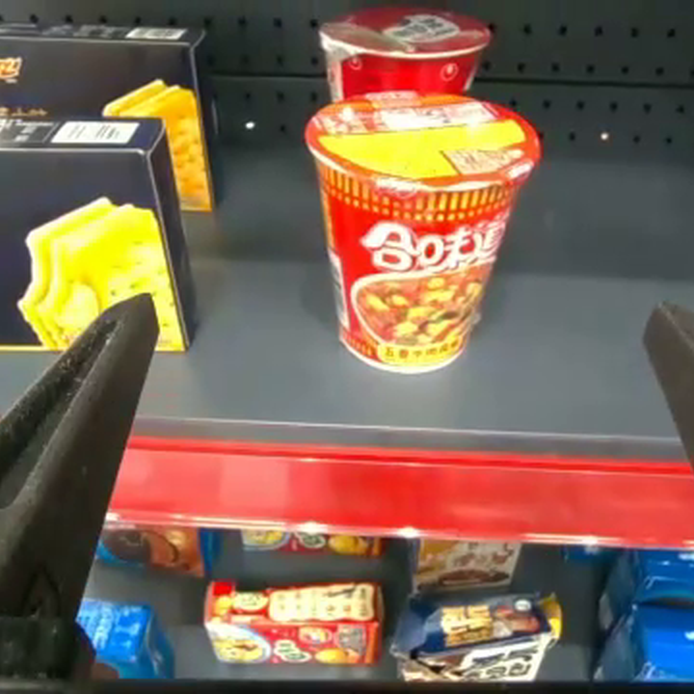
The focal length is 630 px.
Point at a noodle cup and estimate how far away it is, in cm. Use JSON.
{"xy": [425, 157], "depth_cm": 22.9}
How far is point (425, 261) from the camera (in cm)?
24.1
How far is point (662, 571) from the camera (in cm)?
51.6
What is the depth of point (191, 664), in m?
0.564
